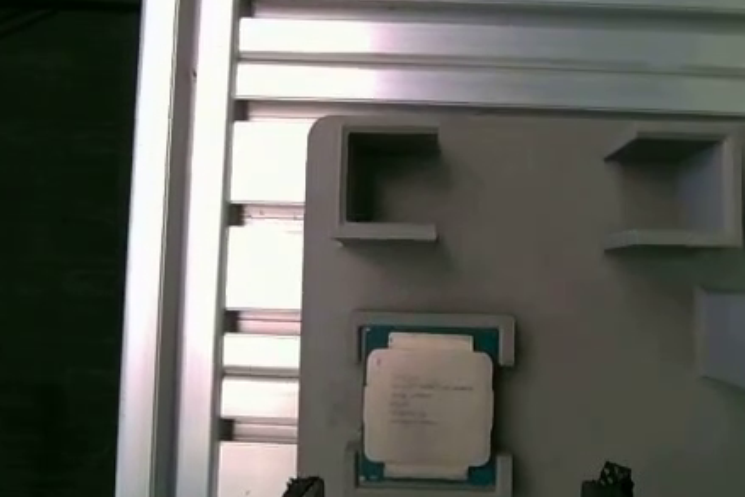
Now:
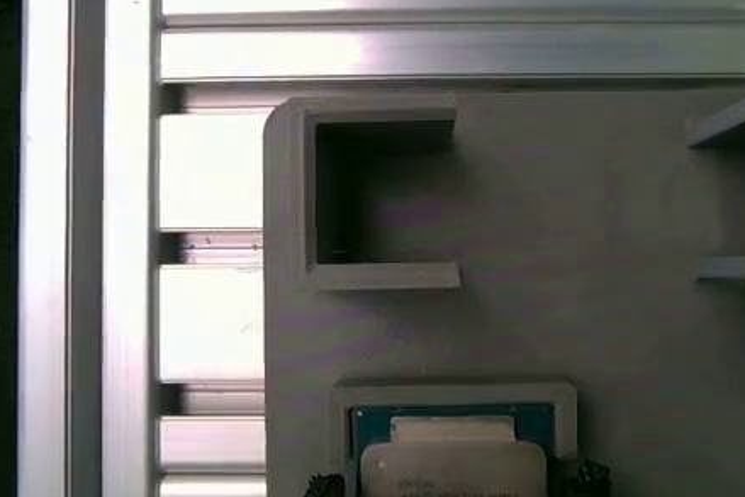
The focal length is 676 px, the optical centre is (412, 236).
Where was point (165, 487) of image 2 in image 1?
[226, 384]
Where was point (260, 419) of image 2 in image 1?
[295, 338]
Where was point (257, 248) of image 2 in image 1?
[297, 218]
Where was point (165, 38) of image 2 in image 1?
[240, 67]
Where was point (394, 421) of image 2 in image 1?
[391, 335]
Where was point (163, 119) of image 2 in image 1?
[236, 124]
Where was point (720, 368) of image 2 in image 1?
[618, 313]
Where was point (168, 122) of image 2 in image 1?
[239, 127]
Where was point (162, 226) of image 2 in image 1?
[231, 199]
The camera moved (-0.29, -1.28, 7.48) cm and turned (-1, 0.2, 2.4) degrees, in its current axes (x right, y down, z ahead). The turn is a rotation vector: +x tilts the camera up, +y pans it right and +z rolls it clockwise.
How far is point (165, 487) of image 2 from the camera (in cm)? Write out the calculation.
Same point in image 1: (226, 384)
Lens distortion: small
Without the rotation = (226, 384) rotated by (1, -0.2, -2.4) degrees = (230, 379)
Disparity in y = 379 - 487 = -108 px
Pixels from centre = 379 - 236 = 143 px
Depth = (focal length * move down - pixels from centre * move ahead) / disparity = (676 * (-1.28) - 143 * 7.48) / (-108) = (-865.28 - 1069.64) / (-108) = -1934.92 / (-108) = 17.9 cm
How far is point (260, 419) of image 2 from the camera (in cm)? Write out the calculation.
Same point in image 1: (295, 338)
Lens distortion: small
Without the rotation = (295, 338) rotated by (1, -0.2, -2.4) degrees = (297, 331)
Disparity in y = 331 - 419 = -88 px
Pixels from centre = 331 - 236 = 95 px
Depth = (focal length * move down - pixels from centre * move ahead) / disparity = (676 * (-1.28) - 95 * 7.48) / (-88) = (-865.28 - 710.6) / (-88) = -1575.88 / (-88) = 17.9 cm
